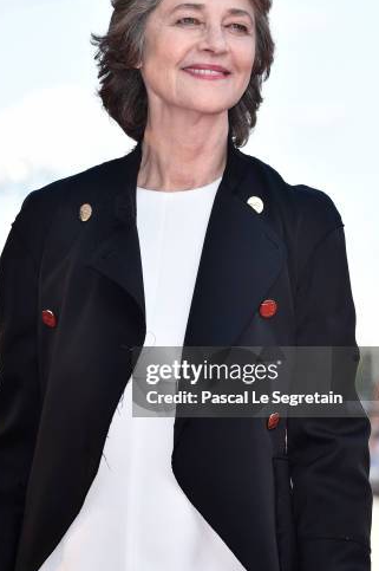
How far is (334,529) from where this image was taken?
175 inches

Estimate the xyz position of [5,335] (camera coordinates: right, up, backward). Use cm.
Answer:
(-37, -10, -477)

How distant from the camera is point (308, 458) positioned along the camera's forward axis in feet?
14.9

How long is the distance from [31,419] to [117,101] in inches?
34.5

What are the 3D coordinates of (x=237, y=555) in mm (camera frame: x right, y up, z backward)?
(87, -487, -4261)

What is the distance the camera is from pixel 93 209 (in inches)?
190

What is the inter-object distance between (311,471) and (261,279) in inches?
15.0

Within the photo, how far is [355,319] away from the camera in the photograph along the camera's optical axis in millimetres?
4684

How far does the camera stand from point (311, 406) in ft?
14.9

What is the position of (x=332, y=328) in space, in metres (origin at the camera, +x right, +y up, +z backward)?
(0.28, -0.08, -4.55)

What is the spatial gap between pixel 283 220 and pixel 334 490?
1.90ft

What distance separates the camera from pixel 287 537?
448cm

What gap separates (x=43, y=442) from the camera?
456cm

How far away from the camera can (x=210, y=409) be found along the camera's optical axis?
4379 mm

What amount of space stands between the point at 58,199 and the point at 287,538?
0.93 meters

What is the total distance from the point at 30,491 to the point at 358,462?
25.3 inches

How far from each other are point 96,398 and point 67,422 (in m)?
0.08

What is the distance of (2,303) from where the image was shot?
4.84m
